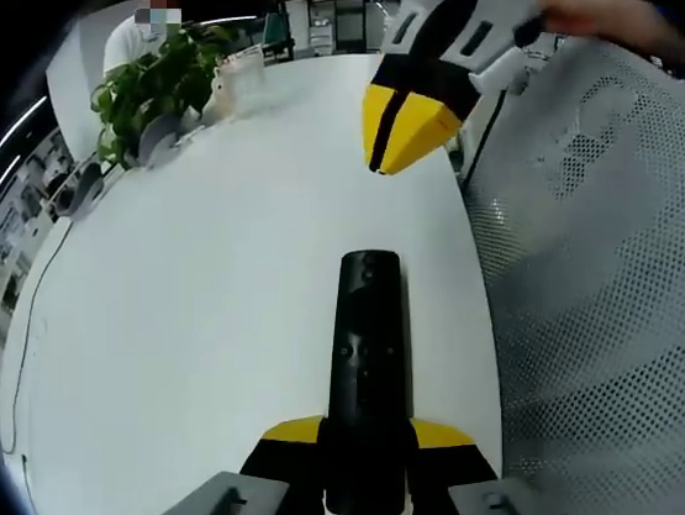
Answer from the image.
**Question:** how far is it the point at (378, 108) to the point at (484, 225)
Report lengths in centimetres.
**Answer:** 12.1

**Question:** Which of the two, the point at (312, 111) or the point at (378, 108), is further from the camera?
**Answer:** point at (312, 111)

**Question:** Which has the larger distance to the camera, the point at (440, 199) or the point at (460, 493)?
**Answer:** point at (440, 199)

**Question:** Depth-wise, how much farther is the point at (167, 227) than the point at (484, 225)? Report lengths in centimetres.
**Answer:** 6.2

